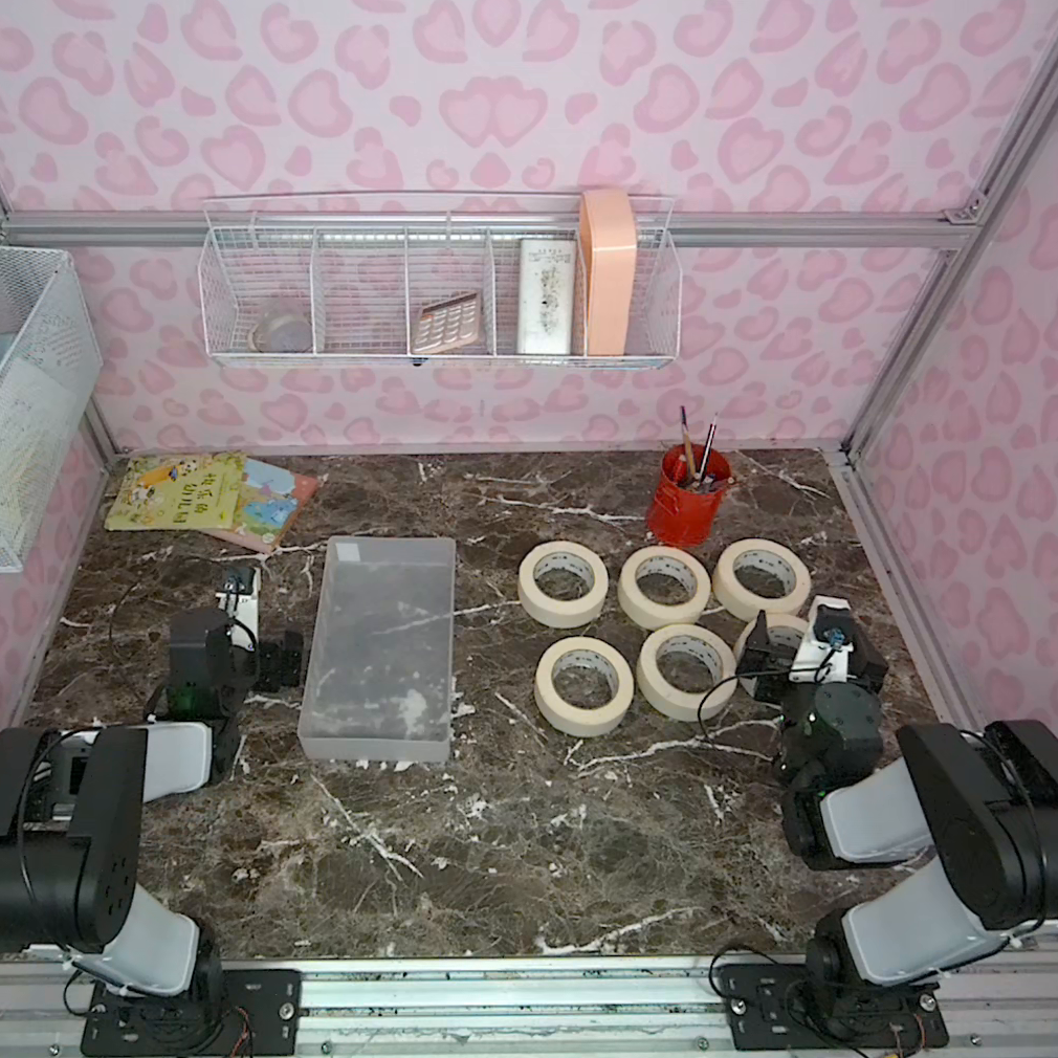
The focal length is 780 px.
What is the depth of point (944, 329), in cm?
106.7
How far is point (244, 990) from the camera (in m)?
0.765
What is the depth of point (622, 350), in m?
0.944
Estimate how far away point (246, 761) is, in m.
0.918
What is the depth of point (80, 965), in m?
0.529
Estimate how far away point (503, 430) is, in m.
1.250
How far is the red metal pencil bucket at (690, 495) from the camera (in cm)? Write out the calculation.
Edge pixels: (676, 547), (703, 443)
Physical span: about 15.3 cm
Span in pixels = sqrt((703 - 676)^2 + (547 - 443)^2) = 107 px
Depth = focal length * physical span / span in pixels = 780 * 15.3 / 107 = 111.5 cm
